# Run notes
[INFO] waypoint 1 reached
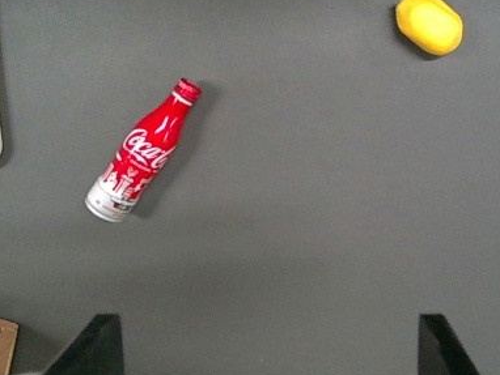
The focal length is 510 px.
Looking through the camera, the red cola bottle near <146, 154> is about 59.3 centimeters away.
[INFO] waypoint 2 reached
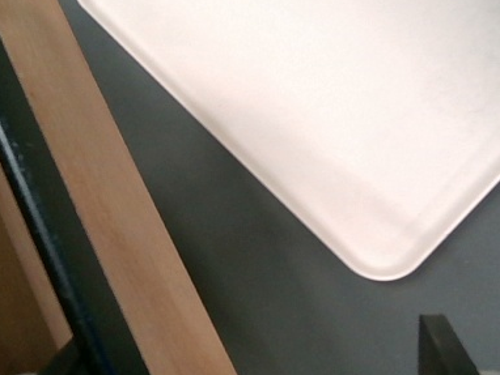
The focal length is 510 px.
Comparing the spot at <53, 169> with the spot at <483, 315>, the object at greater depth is the spot at <483, 315>.
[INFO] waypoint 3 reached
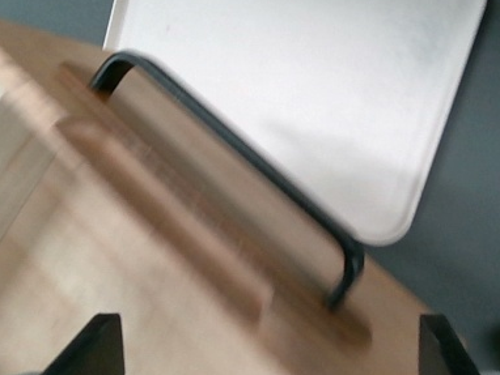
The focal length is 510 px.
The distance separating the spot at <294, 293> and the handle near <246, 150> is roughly 6.4 centimeters.
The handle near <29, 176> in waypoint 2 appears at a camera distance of 12.3 centimeters.
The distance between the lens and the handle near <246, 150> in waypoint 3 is 22.2 centimeters.
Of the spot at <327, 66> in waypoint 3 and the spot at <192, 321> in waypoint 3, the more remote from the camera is the spot at <327, 66> in waypoint 3.
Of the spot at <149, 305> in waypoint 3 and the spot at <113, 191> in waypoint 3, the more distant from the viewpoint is the spot at <149, 305> in waypoint 3.
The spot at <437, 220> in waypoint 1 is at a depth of 62.5 centimeters.
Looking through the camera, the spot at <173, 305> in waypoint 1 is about 68.4 centimeters away.
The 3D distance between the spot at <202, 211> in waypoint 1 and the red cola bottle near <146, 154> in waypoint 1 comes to 10.7 centimeters.
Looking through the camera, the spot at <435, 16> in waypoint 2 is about 34.7 centimeters away.
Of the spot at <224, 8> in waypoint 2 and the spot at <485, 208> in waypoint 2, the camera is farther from the spot at <224, 8> in waypoint 2.
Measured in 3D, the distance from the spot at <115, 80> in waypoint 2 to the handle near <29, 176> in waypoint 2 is 34.4 centimeters.
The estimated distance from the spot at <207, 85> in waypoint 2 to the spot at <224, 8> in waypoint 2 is 6.4 centimeters.
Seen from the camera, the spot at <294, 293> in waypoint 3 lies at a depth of 20.4 centimeters.
